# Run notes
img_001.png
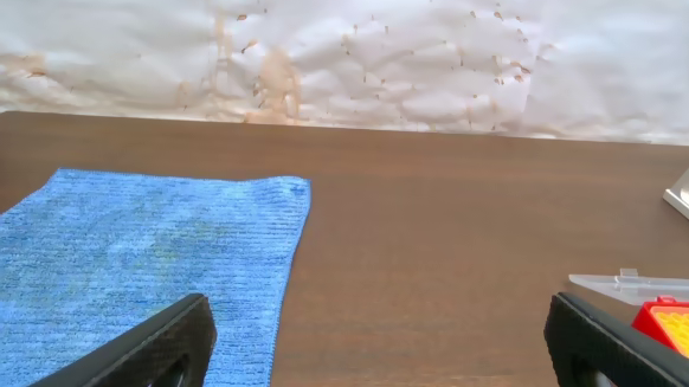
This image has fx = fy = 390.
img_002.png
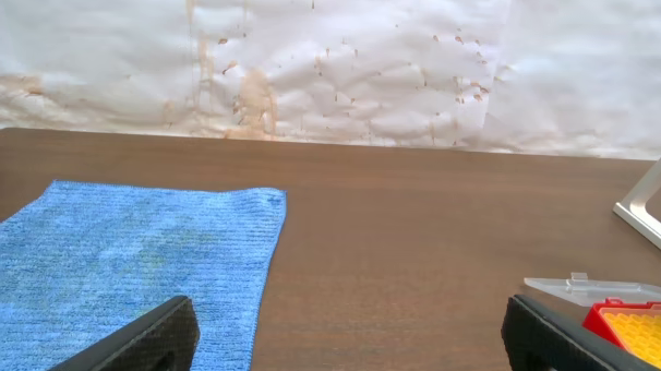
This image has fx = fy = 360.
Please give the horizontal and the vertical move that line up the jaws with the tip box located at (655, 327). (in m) The offset is 0.206 meters to the right and 0.118 meters down.
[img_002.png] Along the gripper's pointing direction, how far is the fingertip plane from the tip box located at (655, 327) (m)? 0.113 meters along the approach axis.
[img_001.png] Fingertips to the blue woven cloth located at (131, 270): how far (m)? The fingertips are 0.307 meters from the blue woven cloth located at (131, 270).
